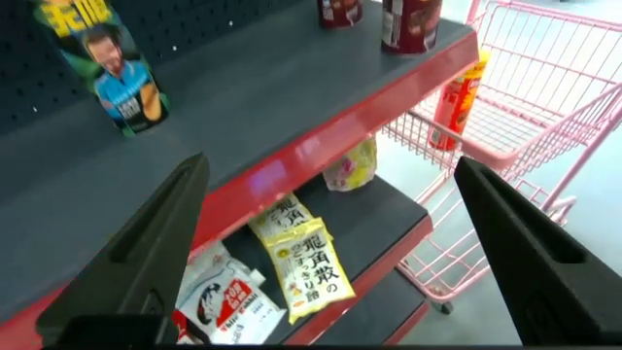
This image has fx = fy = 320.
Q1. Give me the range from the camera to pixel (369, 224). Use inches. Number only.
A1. 28.8

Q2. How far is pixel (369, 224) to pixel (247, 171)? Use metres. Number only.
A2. 0.494

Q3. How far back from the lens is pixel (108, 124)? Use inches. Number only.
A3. 15.4

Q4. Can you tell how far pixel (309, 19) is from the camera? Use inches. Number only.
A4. 20.0

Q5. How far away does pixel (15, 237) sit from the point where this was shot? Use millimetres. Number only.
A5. 284

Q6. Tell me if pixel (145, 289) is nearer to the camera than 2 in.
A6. no

